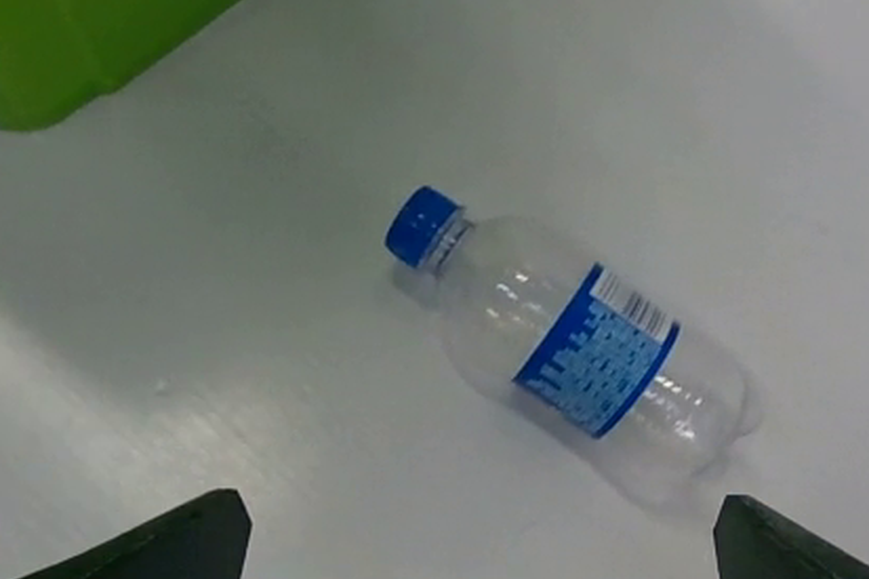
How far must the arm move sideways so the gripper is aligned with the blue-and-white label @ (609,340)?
Right: 4.1 cm.
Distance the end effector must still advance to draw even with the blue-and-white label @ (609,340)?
Around 13.0 cm.
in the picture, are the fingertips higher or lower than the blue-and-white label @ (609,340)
Lower.
